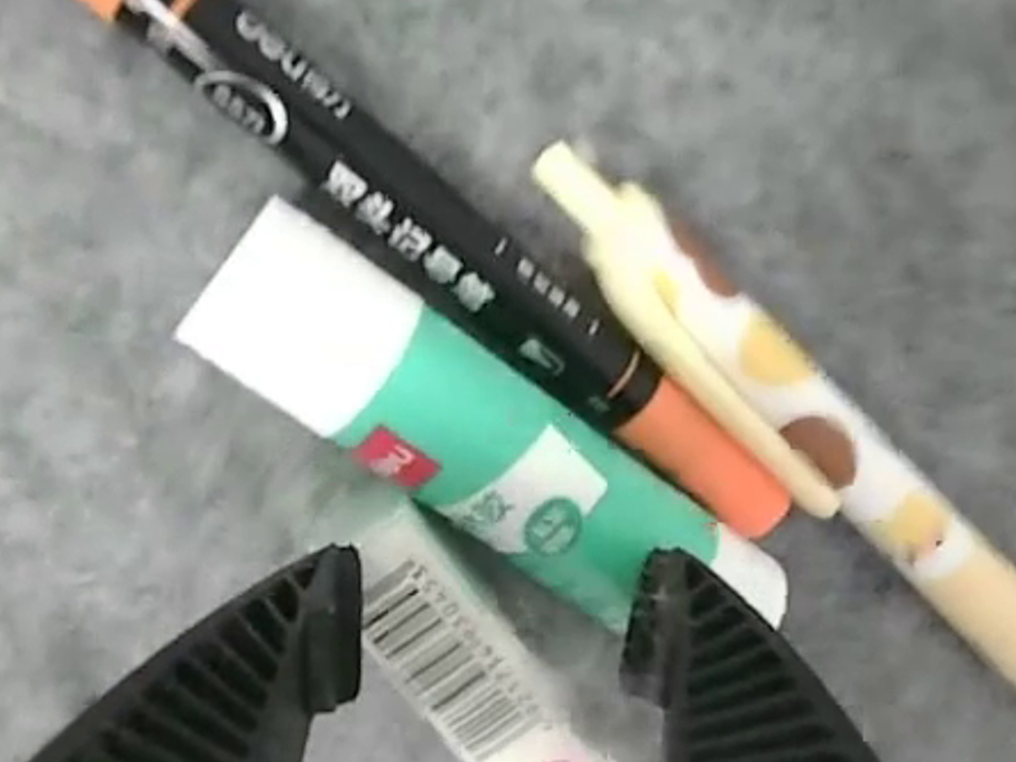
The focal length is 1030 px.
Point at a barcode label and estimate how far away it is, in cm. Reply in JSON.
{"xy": [482, 717], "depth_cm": 13.0}
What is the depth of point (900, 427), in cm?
14.6
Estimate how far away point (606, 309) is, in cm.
13.6
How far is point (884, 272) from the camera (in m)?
0.14
